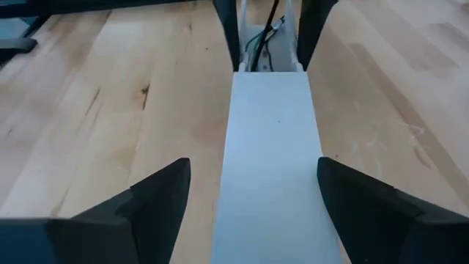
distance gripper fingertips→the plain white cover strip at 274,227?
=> around 2.4 centimetres
